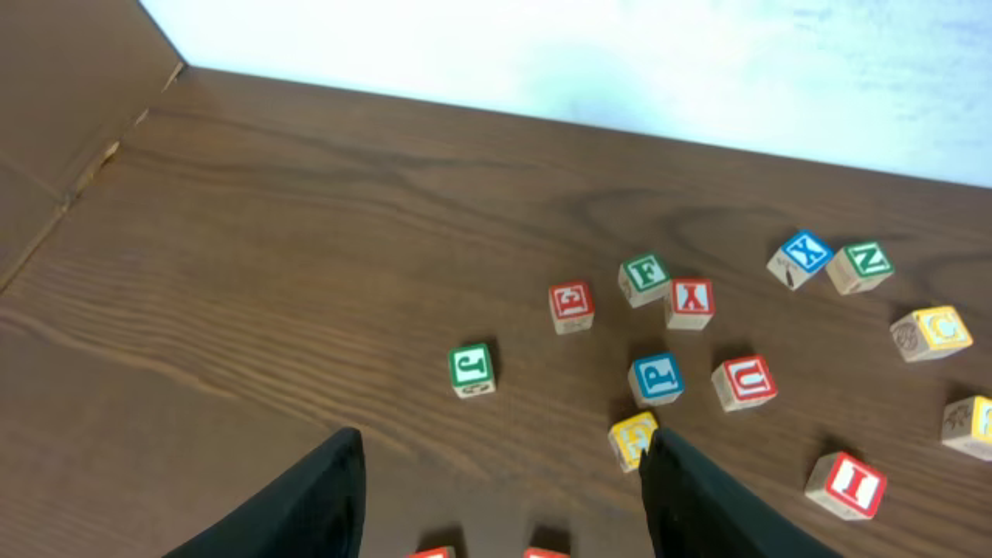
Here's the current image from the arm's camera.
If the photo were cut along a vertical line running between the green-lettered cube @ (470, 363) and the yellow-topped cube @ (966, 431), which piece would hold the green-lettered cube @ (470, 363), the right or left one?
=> left
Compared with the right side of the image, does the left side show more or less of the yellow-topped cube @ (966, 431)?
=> less
